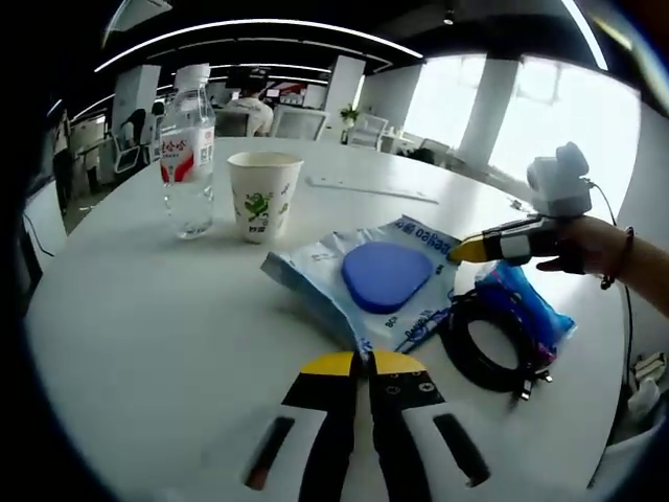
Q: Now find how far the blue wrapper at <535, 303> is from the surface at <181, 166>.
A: They're about 15.2 inches apart.
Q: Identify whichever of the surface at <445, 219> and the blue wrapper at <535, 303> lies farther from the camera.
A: The surface at <445, 219>.
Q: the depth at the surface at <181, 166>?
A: Looks like 5.5 inches.
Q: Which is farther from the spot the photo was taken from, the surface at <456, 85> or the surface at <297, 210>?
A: The surface at <456, 85> is further away.
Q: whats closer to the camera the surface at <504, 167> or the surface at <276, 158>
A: The surface at <276, 158> is in front.
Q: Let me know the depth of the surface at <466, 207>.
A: Estimated at 20.6 inches.
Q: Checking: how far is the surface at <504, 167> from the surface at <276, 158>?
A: About 111.2 inches apart.
